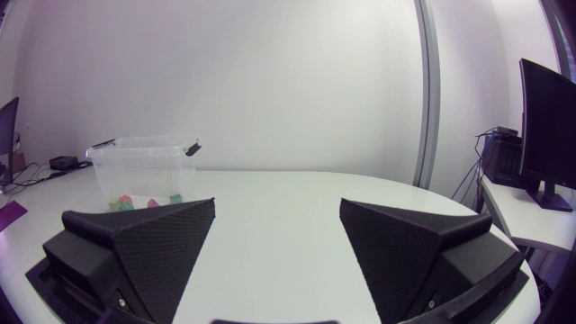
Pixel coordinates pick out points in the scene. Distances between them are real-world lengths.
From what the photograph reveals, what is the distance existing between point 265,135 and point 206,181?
28.5 centimetres

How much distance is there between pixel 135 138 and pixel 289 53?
614 millimetres

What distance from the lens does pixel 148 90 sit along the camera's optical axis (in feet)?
2.35

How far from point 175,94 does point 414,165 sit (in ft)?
3.71

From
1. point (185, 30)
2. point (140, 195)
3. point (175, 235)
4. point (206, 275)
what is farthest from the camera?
point (185, 30)

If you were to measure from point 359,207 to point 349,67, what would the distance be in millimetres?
788

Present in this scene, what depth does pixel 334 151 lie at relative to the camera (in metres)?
0.82

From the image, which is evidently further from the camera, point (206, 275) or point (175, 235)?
point (206, 275)

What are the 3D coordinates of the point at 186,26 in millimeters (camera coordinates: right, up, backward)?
(-381, 513, -662)

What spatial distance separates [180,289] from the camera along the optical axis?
0.06 meters

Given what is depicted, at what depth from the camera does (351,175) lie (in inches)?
29.16

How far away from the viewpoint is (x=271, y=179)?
70.4cm

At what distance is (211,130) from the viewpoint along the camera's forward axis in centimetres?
77.6

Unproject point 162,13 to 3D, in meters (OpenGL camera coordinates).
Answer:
(-0.514, 0.607, -0.633)

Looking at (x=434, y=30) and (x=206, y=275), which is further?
(x=434, y=30)

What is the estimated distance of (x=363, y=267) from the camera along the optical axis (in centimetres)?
7.7

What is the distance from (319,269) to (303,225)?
13.8 centimetres

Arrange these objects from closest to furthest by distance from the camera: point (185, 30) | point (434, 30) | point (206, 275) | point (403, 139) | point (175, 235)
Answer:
1. point (175, 235)
2. point (206, 275)
3. point (434, 30)
4. point (185, 30)
5. point (403, 139)

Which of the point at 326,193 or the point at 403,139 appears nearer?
the point at 326,193

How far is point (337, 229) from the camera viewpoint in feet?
1.32

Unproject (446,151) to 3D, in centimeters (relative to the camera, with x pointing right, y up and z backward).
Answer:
(88.4, 0.0, -82.0)

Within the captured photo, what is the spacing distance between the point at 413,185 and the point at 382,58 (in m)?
0.54

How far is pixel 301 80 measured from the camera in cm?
74.7
